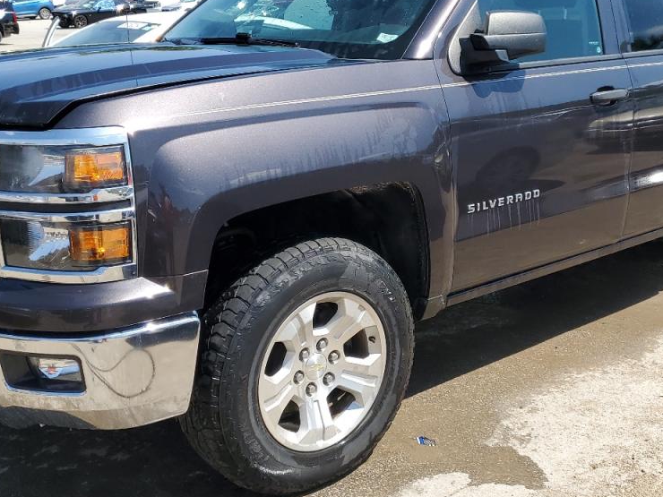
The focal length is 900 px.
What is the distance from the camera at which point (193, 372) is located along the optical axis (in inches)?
109

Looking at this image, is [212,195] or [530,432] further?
[530,432]

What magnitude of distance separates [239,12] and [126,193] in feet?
5.88

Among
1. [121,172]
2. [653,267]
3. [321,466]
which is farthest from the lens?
[653,267]

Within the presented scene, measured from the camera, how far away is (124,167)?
101 inches

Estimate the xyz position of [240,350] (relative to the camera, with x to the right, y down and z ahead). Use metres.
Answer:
(-0.28, 0.31, 2.82)

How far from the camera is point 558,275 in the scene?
5707mm

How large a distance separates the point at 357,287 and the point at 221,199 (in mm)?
607

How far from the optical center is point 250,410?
290cm

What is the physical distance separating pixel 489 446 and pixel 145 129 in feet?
6.07

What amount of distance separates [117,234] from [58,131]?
33cm

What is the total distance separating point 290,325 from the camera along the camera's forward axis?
2.97m

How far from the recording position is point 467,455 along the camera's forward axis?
3.46 metres

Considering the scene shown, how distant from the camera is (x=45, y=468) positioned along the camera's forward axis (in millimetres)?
3459

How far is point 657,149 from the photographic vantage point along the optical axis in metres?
4.25

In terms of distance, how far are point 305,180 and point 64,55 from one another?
1.04m

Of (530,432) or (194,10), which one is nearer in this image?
(530,432)

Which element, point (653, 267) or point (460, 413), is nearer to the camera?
point (460, 413)

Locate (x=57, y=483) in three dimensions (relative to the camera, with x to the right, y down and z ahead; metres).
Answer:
(-0.98, 0.84, 3.36)

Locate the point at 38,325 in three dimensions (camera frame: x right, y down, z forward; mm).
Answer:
(-819, 214, 2598)

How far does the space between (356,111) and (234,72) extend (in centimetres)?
43

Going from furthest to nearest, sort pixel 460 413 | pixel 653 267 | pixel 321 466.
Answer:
1. pixel 653 267
2. pixel 460 413
3. pixel 321 466

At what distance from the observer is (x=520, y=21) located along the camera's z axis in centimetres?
329
